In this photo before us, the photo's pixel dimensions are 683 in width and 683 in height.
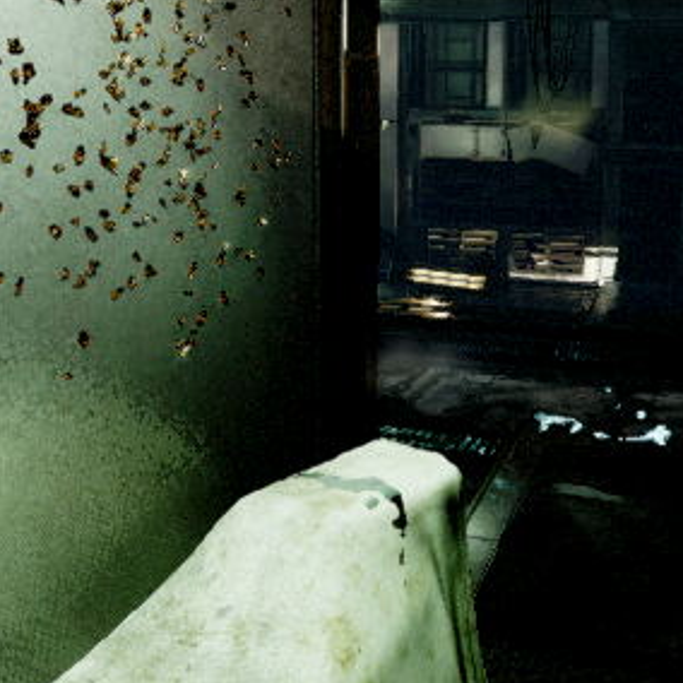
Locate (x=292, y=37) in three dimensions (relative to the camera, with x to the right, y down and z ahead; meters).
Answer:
(-0.14, -0.87, 2.16)

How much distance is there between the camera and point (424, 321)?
33.7 ft

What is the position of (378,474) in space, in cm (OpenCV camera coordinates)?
(9, 25, 158)

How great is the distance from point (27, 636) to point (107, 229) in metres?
0.75

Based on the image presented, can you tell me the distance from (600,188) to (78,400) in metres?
11.8

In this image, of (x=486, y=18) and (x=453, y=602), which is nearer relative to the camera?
(x=453, y=602)

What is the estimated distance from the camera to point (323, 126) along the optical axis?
7.84ft

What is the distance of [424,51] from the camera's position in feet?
42.1

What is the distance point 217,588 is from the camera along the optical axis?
1.40 m

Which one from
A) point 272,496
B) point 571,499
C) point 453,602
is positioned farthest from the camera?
point 571,499

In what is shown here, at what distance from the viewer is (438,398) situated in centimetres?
932

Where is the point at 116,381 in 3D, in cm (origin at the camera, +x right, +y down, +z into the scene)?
(-44, 6, 173)

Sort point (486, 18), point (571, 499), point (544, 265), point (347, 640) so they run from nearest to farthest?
1. point (347, 640)
2. point (571, 499)
3. point (486, 18)
4. point (544, 265)

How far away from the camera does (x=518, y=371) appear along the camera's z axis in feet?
30.9

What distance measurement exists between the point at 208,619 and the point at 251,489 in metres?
0.92

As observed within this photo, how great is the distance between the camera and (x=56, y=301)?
1551mm

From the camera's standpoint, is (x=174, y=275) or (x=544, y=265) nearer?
(x=174, y=275)

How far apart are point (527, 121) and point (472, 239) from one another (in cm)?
228

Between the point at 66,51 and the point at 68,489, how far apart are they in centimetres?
82

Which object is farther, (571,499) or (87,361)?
(571,499)

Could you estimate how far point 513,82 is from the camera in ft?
40.4

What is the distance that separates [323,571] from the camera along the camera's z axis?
53.8 inches

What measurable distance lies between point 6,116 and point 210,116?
43 cm
